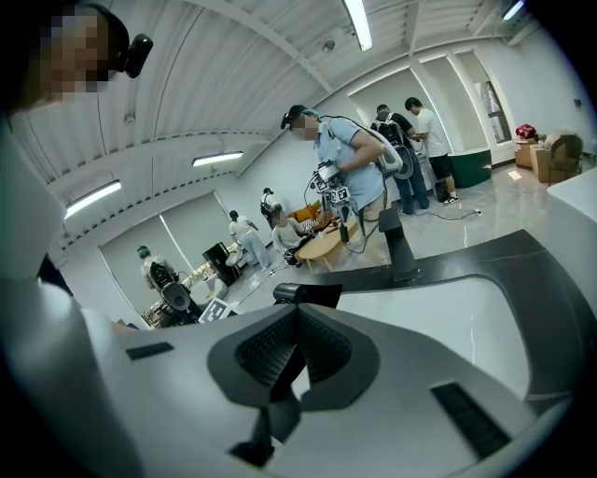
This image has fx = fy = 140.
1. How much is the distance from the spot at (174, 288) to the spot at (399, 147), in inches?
140.2 inches
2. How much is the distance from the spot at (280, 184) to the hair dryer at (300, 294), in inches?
156.8 inches
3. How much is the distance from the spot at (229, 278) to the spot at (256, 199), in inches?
106.9 inches
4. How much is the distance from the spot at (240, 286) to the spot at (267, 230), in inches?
100.8 inches
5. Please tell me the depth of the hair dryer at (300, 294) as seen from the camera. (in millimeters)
409 millimeters
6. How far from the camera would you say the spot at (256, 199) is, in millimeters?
4638 millimeters
